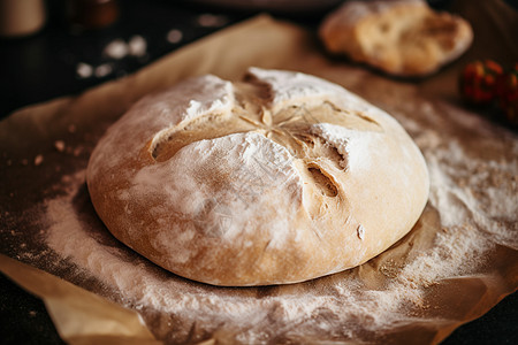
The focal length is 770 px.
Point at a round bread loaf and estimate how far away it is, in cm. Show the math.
Pixel: (257, 178)
Edges: (86, 178), (427, 181)
Span in the image = √((427 - 86)² + (181 - 178)²) = 341 px
True span ≈ 22.5 cm
Distance = focal length × true span / span in the image = 770 × 22.5 / 341 = 50.8 cm
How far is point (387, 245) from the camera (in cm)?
52.4
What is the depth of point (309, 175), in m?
0.509
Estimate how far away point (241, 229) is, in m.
0.482
